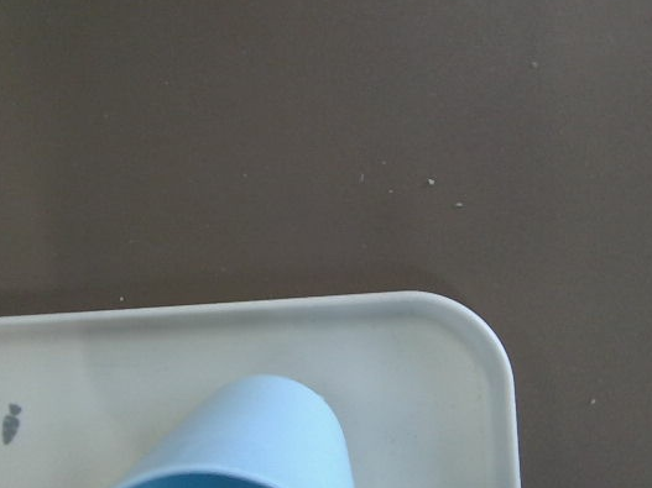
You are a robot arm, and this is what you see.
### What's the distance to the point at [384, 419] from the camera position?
The point at [384, 419] sits about 21.3 cm away.

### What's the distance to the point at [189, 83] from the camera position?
The point at [189, 83] sits about 21.8 cm away.

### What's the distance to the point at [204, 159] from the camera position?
The point at [204, 159] sits about 21.9 cm away.

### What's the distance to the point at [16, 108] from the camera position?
The point at [16, 108] sits about 22.6 cm away.

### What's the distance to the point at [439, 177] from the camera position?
The point at [439, 177] sits about 21.0 cm away.

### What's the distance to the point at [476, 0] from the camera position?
The point at [476, 0] sits about 20.7 cm away.

